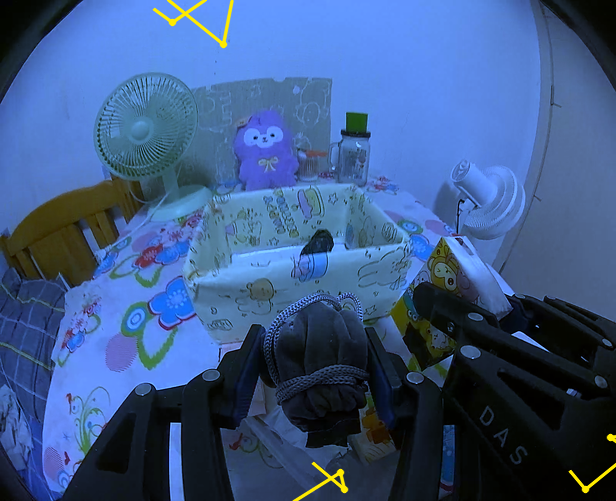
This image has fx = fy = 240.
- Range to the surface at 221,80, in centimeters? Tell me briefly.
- Somewhere near 42.1 cm.
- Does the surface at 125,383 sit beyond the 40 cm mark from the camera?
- No
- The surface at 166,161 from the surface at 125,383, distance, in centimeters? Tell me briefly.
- About 38.8 cm, straight-line.
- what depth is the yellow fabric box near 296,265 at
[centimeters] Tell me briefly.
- I'd estimate 17.4 cm.
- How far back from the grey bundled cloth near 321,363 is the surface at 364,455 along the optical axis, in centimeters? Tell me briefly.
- The surface at 364,455 is farther by 4.0 cm.
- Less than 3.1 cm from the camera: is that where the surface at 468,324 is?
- No
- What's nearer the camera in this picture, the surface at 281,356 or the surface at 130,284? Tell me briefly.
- Pretty sure it's the surface at 281,356.
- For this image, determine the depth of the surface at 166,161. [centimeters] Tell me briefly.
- About 36.0 cm from the camera.
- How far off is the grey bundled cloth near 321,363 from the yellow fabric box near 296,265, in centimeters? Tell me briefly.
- Roughly 9.5 cm.
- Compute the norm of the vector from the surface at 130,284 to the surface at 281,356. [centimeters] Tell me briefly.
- 33.4 cm or so.
